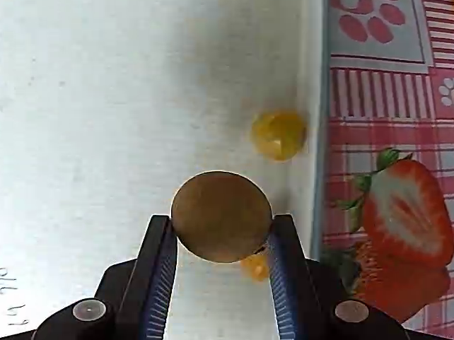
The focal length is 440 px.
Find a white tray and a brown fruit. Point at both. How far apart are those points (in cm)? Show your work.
White tray: pixel (85, 27), depth: about 19.7 cm
Brown fruit: pixel (219, 215), depth: about 11.1 cm
Gap across the image: about 9.3 cm
Depth gap = 19.7 - 11.1 = 8.6 cm
Distance = sqrt(gap across the image^2 + depth gap^2) = sqrt(9.3^2 + 8.6^2) = 12.7 cm
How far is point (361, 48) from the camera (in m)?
0.212
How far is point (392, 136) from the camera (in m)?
0.203
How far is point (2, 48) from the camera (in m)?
0.190
